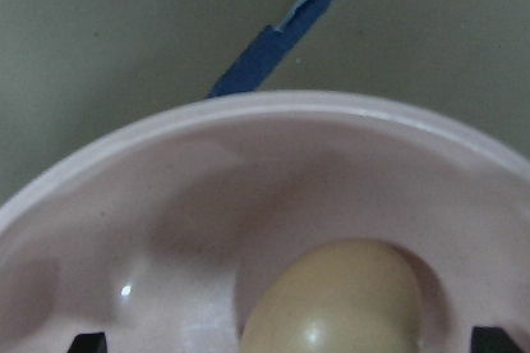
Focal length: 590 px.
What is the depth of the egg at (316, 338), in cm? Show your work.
Physical span ≈ 4.8 cm
Edges: (240, 338), (420, 338)
Span in the image = 420 - 240 = 180 px
Depth = focal length * physical span / span in the image = 590 * 4.8 / 180 = 15.7 cm
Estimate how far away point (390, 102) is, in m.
0.17
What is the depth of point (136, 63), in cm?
17.0
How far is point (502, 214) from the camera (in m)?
0.15
